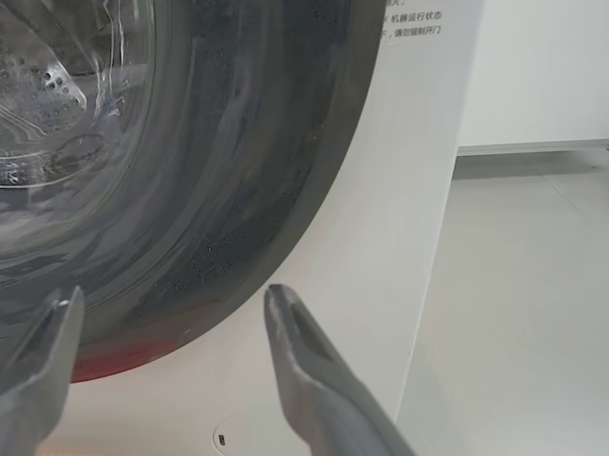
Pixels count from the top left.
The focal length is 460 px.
Is it point (233, 242) or point (594, 253) that's closer to the camera?
Answer:
point (233, 242)
How distant is point (159, 7) from point (220, 290) in cm? Just the number.
Answer:
16.0
At what distance from the camera does point (220, 290) appear in cm? Just the number.
Answer:
29.0
does point (549, 183) sit further than 60 centimeters away from the lens
Answer:
yes
Work out how far point (594, 253) is from point (549, 183). Measure in cm. Just the number.
Answer:
23.7
